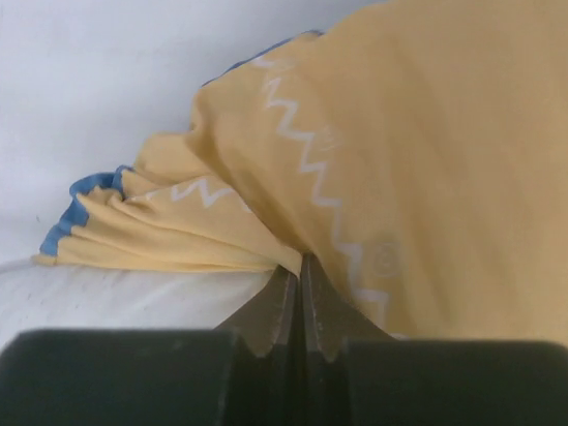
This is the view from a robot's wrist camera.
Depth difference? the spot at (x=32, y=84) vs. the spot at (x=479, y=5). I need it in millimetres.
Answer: 214
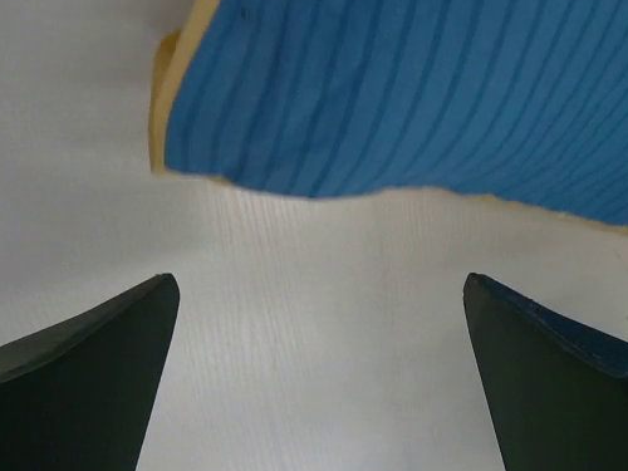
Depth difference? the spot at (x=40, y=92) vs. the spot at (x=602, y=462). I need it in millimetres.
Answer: 201
